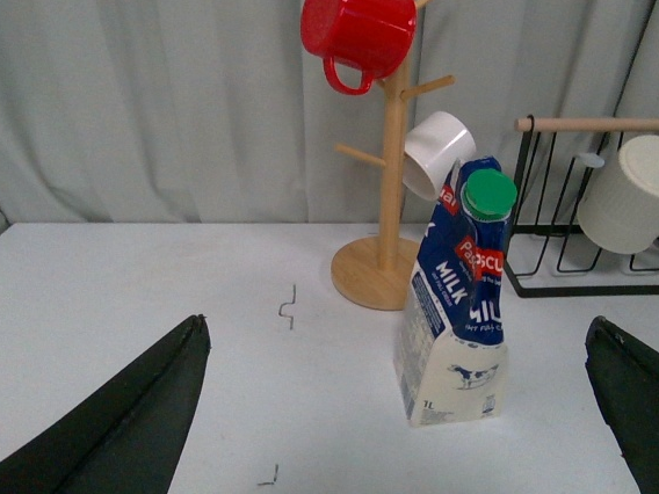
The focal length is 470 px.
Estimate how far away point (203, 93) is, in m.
0.495
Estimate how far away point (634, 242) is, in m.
0.458
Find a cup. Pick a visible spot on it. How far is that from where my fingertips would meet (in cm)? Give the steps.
Where the fingertips would meet: pixel (387, 320), depth: about 10.2 cm
Cup: pixel (359, 23), depth: about 34.4 cm
Forward = object depth - fingertip depth = 34.4 - 10.2 = 24.2 cm
Right of the fingertips: about 0.0 cm
Down from the fingertips: about -17.0 cm
Distance = sqrt(forward^2 + right^2 + down^2) = sqrt(24.2^2 + 0.0^2 + (-17.0)^2) = 29.6 cm
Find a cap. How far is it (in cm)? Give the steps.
Position in the image: (490, 191)
Edges: (465, 183), (511, 207)
Size in pixels = sqrt((511 - 465)^2 + (207 - 183)^2) = 52 px
Real size: about 3.1 cm
Depth = focal length * real size / size in pixels = 470 * 3.1 / 52 = 28.0 cm
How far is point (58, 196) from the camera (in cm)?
59.3
